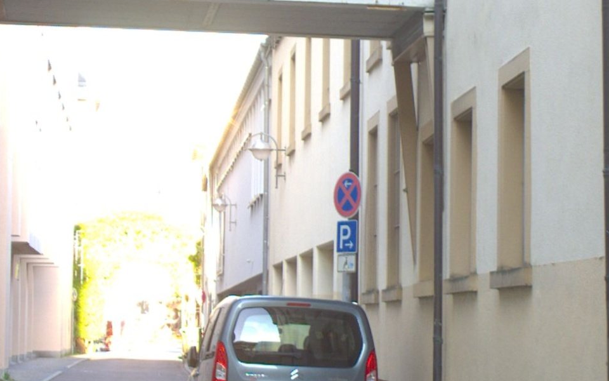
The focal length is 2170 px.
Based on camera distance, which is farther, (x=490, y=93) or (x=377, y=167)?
(x=377, y=167)

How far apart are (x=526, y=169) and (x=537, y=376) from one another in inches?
69.2

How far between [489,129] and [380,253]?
8949 mm

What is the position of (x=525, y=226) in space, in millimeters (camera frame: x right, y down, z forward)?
(1747, 282, 17216)

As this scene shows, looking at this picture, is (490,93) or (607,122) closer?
(607,122)

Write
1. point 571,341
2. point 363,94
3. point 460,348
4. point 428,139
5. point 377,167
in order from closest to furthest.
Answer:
1. point 571,341
2. point 460,348
3. point 428,139
4. point 377,167
5. point 363,94

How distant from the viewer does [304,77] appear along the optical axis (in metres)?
43.6

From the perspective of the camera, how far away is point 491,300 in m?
18.5

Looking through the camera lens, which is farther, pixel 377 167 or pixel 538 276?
pixel 377 167

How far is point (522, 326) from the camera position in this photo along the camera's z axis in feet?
56.0

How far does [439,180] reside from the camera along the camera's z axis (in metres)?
22.8

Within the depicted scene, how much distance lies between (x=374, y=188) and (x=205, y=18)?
22.9ft

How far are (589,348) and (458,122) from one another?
6413mm

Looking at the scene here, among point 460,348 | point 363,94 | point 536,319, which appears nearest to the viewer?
point 536,319

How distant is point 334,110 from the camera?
36.5m

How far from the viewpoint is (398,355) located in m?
25.9

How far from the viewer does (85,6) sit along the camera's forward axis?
68.5 ft

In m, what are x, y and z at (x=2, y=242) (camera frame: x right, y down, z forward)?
(-5.99, 1.03, 42.95)

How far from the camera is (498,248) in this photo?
18.4 m

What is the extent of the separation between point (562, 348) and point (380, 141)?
13726 millimetres

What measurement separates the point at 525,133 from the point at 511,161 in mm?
515

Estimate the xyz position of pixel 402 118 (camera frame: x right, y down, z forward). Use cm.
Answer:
(118, -86, 2625)

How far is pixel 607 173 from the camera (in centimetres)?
1392
